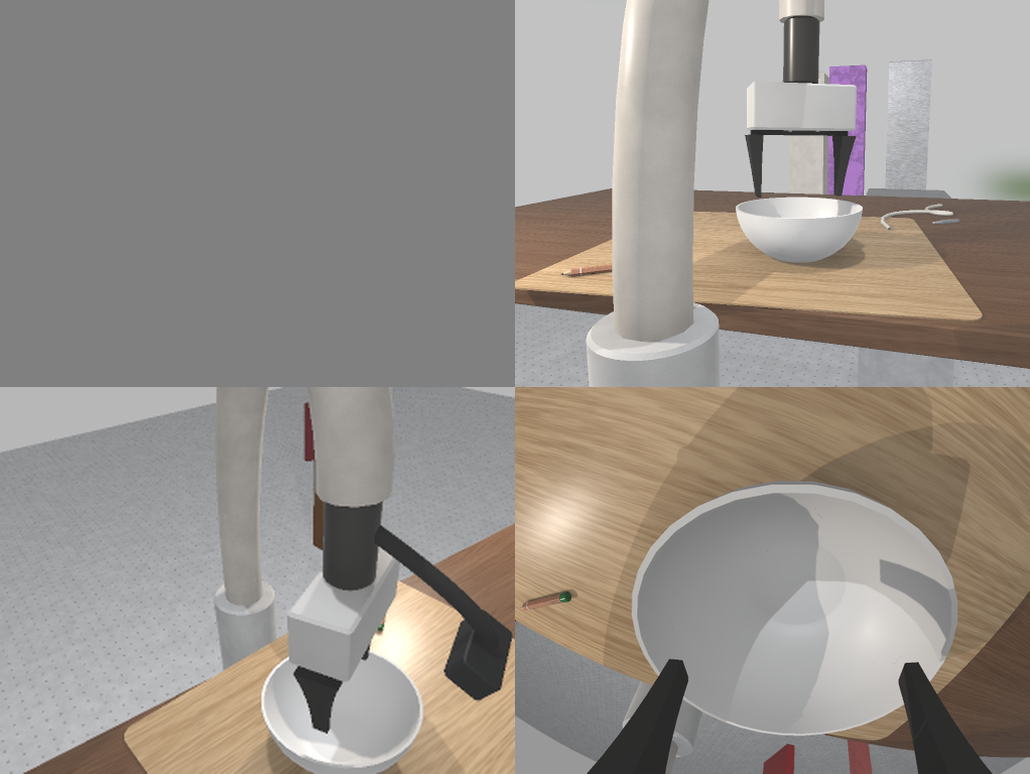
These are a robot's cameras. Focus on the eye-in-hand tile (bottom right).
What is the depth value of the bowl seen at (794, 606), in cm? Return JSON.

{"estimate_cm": 19.4}

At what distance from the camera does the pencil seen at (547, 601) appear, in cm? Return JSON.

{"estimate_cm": 21.2}

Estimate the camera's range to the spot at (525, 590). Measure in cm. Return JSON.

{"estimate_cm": 21.9}

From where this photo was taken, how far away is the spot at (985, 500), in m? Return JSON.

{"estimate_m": 0.145}

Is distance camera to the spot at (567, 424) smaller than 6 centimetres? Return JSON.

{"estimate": false}

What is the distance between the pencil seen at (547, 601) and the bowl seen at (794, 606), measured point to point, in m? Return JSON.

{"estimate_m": 0.214}

